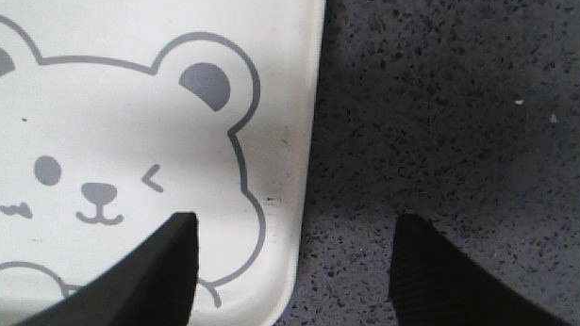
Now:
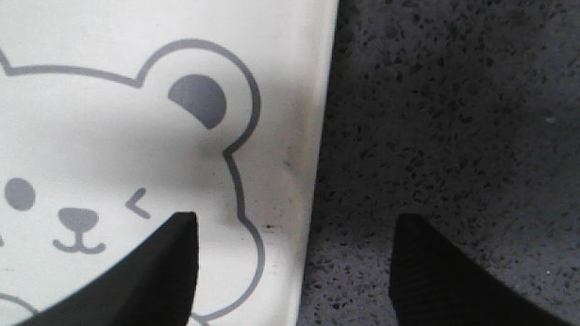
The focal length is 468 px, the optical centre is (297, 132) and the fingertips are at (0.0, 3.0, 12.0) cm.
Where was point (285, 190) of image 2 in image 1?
[283, 166]
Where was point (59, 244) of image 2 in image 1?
[82, 216]
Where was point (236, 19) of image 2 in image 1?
[238, 14]
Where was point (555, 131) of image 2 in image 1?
[522, 112]
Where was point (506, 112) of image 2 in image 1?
[478, 95]
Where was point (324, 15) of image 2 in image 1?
[315, 10]
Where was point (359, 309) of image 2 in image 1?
[352, 277]
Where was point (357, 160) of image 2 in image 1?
[347, 139]
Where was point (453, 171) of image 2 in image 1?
[432, 148]
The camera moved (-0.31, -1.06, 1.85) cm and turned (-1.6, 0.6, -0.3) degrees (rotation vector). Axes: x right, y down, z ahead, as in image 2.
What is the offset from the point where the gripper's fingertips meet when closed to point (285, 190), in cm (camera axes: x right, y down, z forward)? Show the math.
Match in image 1: (283, 166)
Lens distortion: small
With the camera's turn undone = (283, 166) rotated by (1.6, -0.6, 0.3) degrees = (278, 153)
Shift in y = 153 - 190 = -37 px
Pixels from centre = 153 - 132 = 21 px
Depth = (focal length * move down - pixels from centre * move ahead) / shift = (468 * (-1.06) - 21 * 1.85) / (-37) = (-496.08 - 38.85) / (-37) = -534.93 / (-37) = 14.5 cm
Right of the camera = (x - centre x) * depth / focal length = (285 - 297) * 14.5 / 468 = -0.4 cm
Down from the camera = (y - centre y) * depth / focal length = (190 - 132) * 14.5 / 468 = 1.8 cm
From the fingertips = (right, down, depth) - fingertips = (-0.4, 1.8, 14.5) - (0.0, 3.0, 12.0) = (-0.4, -1.2, 2.5) cm
Between the fingers? no
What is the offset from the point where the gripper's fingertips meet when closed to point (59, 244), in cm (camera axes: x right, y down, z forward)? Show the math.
Match in image 1: (82, 216)
Lens distortion: small
With the camera's turn undone = (82, 216) rotated by (1.6, -0.6, 0.3) degrees = (77, 202)
Shift in y = 202 - 244 = -42 px
Pixels from centre = 202 - 132 = 70 px
Depth = (focal length * move down - pixels from centre * move ahead) / shift = (468 * (-1.06) - 70 * 1.85) / (-42) = (-496.08 - 129.5) / (-42) = -625.58 / (-42) = 14.9 cm
Right of the camera = (x - centre x) * depth / focal length = (59 - 297) * 14.9 / 468 = -7.6 cm
Down from the camera = (y - centre y) * depth / focal length = (244 - 132) * 14.9 / 468 = 3.6 cm
From the fingertips = (right, down, depth) - fingertips = (-7.6, 3.6, 14.9) - (0.0, 3.0, 12.0) = (-7.6, 0.6, 2.9) cm
Between the fingers? no
